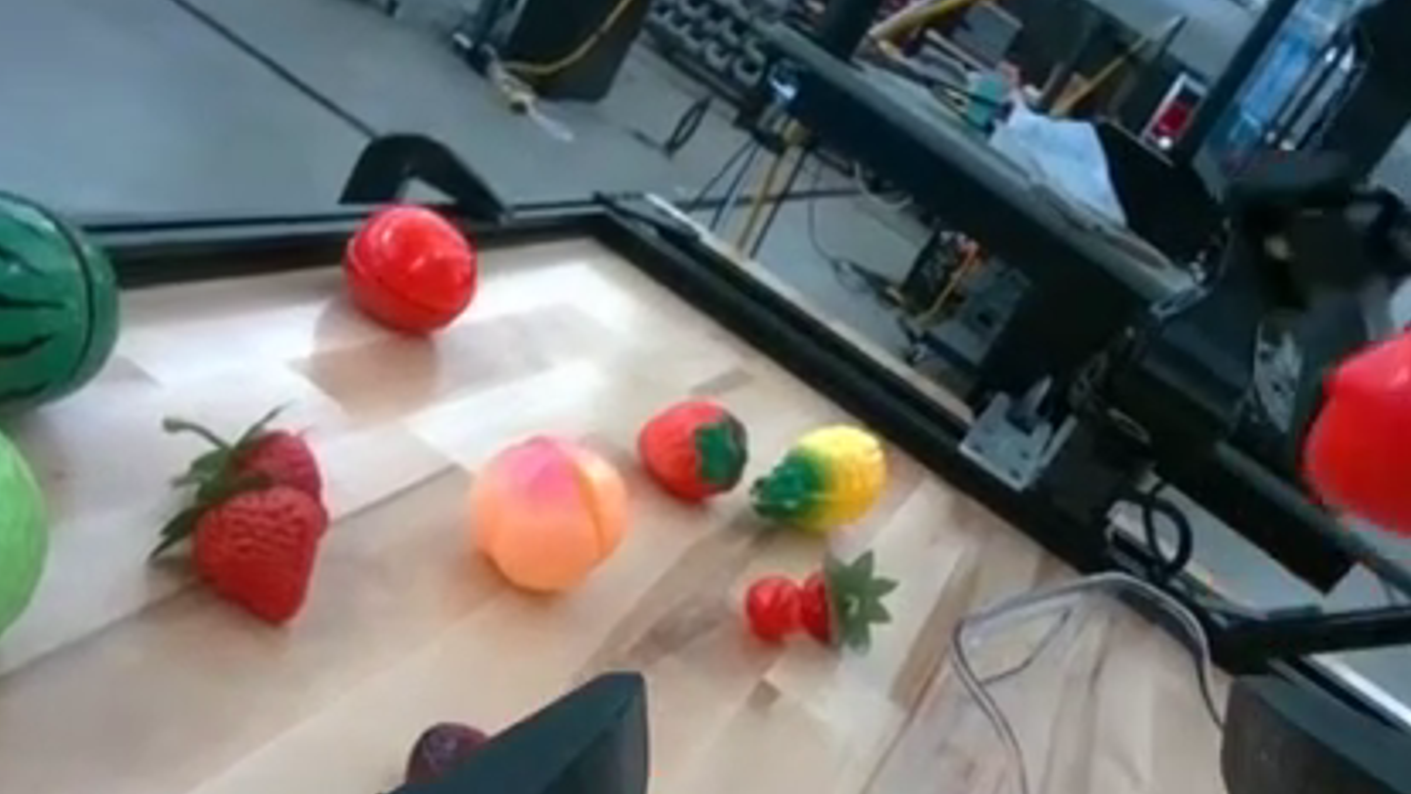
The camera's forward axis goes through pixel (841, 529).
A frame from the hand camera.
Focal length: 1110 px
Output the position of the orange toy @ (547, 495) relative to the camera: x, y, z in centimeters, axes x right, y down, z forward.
[-9.7, -1.1, 36.6]
